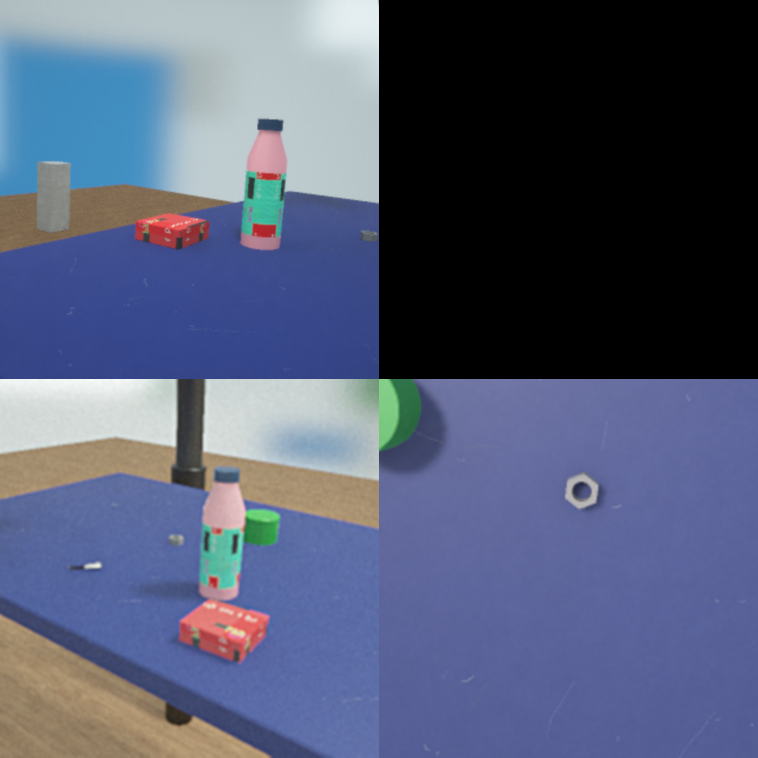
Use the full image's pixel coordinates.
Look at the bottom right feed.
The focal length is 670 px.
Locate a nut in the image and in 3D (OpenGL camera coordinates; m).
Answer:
(581,501), at (0.009, 0.043, -0.420)

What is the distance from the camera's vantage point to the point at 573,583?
44.3 centimetres

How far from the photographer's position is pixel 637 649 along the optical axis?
1.487 feet

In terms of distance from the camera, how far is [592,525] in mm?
431

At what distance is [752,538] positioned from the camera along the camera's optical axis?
42.5 centimetres

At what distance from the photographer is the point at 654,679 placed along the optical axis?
45.9cm

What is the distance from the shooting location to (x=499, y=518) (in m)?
0.435

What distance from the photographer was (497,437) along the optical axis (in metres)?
0.420

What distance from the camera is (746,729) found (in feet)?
1.522
